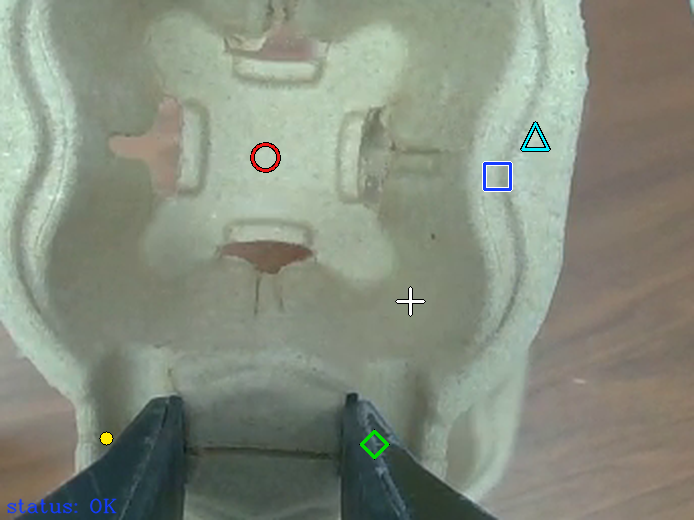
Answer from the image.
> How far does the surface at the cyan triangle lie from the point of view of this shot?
Roughly 0.14 m
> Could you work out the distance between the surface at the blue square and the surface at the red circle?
Roughly 0.05 m
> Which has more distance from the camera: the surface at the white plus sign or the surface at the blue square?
The surface at the white plus sign
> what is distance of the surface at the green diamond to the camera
Roughly 0.11 m
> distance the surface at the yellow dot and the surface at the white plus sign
Roughly 0.07 m
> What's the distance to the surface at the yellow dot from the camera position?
Roughly 0.14 m
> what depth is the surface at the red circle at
Roughly 0.17 m
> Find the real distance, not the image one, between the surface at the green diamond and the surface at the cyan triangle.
Roughly 0.06 m
